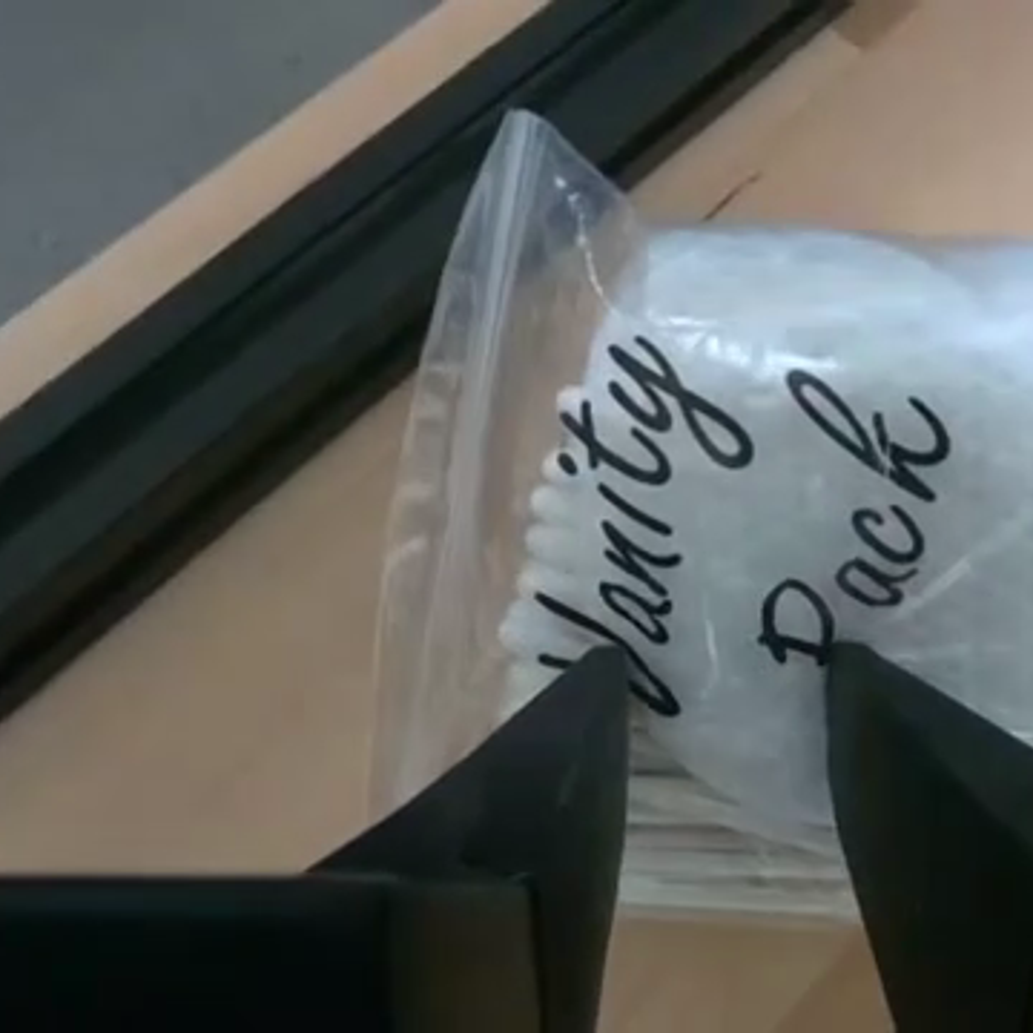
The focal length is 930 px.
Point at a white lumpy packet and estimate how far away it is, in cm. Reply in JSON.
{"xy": [784, 440], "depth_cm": 9.9}
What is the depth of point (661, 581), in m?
0.10
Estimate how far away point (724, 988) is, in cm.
11.1
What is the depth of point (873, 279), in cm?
10.2
